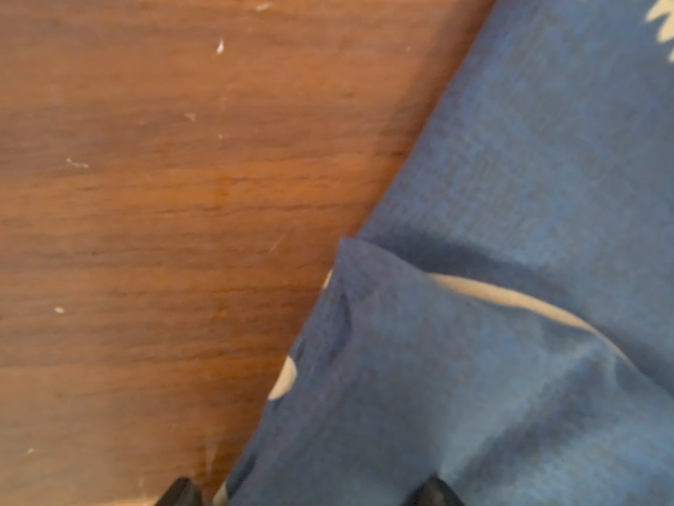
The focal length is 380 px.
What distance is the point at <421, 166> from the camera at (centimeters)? 8.7 cm
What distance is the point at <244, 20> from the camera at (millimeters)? 81 mm
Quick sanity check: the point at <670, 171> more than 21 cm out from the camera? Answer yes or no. no
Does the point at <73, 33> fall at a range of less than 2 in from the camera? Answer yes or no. no
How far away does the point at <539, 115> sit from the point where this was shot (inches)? 3.5 in
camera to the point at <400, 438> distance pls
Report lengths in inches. 3.1 in
